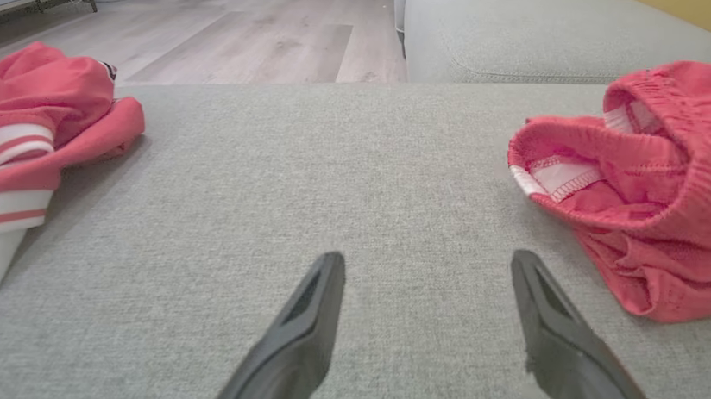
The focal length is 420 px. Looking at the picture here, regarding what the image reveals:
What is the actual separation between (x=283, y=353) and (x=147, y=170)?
23.2 centimetres

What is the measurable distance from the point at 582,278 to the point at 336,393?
0.113 meters

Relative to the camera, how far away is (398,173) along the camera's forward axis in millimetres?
249

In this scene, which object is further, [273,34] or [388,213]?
[273,34]

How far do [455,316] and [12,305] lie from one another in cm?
18.4

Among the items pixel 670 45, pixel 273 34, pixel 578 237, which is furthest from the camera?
pixel 273 34

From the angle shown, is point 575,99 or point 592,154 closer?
point 592,154

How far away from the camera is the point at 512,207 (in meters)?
0.213

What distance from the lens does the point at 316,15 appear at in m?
2.514

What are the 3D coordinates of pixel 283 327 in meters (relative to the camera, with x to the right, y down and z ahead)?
(-0.013, 0.024, 0.081)

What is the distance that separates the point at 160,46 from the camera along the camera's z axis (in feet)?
6.561

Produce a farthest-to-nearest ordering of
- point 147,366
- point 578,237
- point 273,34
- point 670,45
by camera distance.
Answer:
point 273,34
point 670,45
point 578,237
point 147,366

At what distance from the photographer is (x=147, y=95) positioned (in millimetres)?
405

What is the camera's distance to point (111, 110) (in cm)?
29.4

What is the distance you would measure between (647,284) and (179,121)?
1.063ft

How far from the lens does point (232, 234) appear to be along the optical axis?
214 mm

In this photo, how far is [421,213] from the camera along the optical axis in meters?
0.215

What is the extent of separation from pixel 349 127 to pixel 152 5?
2.961 m

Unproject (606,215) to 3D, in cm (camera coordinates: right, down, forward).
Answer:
(11.2, 0.6, 17.4)

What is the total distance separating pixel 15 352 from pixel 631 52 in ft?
2.384

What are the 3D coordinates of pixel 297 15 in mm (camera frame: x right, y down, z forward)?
(-312, -1028, 2508)

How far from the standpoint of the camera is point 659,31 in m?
0.641

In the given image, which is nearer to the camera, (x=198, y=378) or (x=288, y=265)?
(x=198, y=378)
